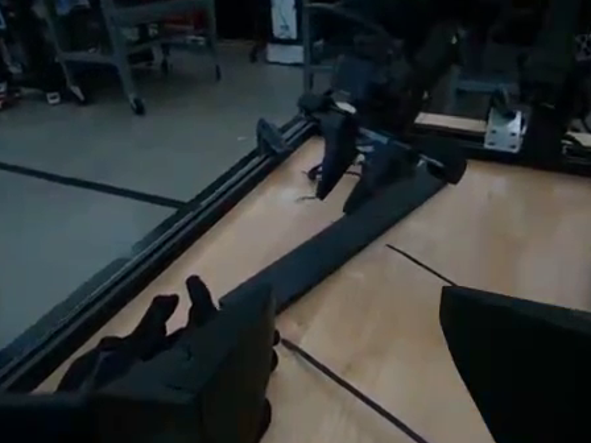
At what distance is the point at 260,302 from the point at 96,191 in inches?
94.33

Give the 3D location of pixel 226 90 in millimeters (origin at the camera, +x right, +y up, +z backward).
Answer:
(-576, 1104, -3665)

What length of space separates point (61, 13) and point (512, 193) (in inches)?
148.19

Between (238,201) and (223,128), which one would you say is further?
(223,128)

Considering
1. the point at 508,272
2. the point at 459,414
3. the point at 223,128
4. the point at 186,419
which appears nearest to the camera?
the point at 186,419

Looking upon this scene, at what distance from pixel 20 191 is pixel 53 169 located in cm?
24.8

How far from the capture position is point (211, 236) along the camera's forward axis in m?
0.489

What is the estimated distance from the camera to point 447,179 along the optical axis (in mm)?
397

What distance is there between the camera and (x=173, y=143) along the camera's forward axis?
2.743 metres

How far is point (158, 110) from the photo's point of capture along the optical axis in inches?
129.22

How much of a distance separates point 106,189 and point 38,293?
30.59 inches

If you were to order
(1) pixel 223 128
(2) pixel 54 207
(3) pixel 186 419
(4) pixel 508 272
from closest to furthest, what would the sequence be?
(3) pixel 186 419 → (4) pixel 508 272 → (2) pixel 54 207 → (1) pixel 223 128

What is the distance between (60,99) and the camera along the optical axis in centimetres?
353.0

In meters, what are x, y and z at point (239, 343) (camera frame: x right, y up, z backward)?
(-0.009, -0.021, -0.072)

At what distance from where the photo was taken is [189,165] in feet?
8.126

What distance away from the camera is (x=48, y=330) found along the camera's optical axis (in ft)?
1.158

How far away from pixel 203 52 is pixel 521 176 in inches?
175.79

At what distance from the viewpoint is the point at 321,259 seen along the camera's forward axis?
44.4 cm

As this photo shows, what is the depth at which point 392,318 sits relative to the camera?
371 millimetres

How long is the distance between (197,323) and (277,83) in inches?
145.80

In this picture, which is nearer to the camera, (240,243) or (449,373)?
(449,373)

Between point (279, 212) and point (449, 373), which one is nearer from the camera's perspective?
point (449, 373)

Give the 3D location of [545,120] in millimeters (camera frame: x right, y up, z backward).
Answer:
(349, 141, -573)
